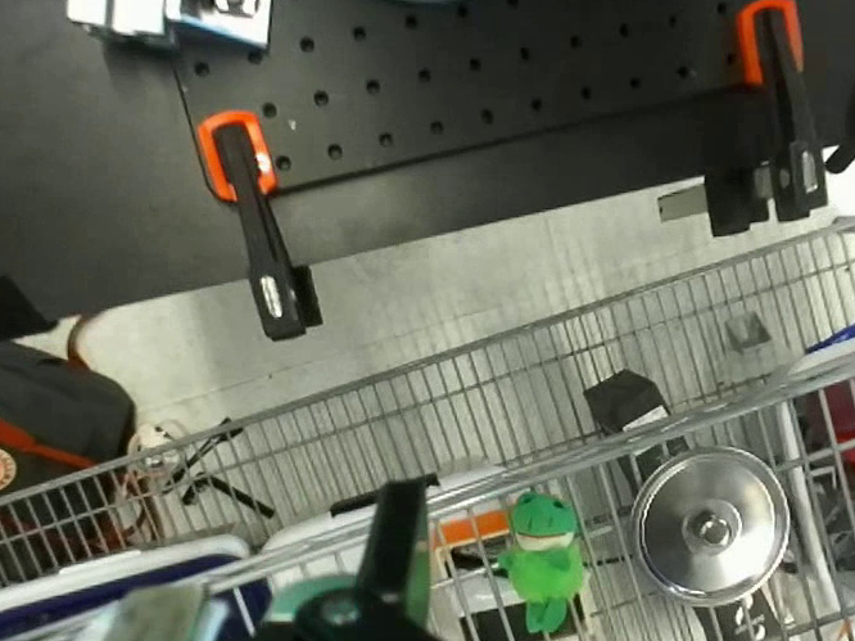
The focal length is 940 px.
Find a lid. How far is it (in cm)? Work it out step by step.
Pixel: (709, 510)
Edges: (711, 448), (711, 604)
Apparent size = 604 - 448 = 156 px
Physical size ≈ 9.4 cm
Distance = focal length × physical size / apparent size = 940 × 9.4 / 156 = 56.6 cm
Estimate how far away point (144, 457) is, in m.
1.181
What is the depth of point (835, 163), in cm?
52.2
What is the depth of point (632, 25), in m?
0.486
